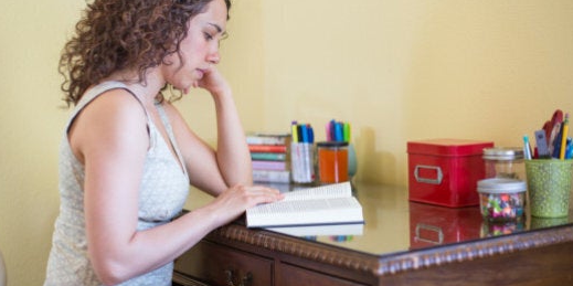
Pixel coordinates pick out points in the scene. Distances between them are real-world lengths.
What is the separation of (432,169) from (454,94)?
244 millimetres

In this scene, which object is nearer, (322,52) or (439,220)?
(439,220)

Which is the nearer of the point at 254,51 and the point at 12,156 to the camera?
the point at 12,156

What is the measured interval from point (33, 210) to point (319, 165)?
786mm

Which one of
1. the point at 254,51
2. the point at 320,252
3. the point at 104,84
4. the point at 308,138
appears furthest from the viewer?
the point at 254,51

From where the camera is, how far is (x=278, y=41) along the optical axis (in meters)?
2.27

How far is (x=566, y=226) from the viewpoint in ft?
4.12

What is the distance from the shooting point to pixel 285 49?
224 cm

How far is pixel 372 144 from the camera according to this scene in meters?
1.95

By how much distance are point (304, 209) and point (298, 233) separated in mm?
94

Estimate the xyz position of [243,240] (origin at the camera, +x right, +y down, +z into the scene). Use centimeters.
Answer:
(-8, 18, 137)

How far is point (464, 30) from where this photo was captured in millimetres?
1647

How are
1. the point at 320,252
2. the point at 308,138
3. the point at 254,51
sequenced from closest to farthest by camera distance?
1. the point at 320,252
2. the point at 308,138
3. the point at 254,51

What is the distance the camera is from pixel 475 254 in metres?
1.15

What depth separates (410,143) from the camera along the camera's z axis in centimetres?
158

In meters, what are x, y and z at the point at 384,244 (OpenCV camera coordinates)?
(0.15, 0.16, 1.15)

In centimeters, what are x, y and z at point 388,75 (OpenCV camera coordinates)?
(25, -17, 187)

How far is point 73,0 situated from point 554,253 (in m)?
1.42

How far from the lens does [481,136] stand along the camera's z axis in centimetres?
163

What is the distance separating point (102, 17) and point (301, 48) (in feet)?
2.58

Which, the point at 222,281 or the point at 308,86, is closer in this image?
the point at 222,281

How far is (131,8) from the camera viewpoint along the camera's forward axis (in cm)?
144

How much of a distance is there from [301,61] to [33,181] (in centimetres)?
82
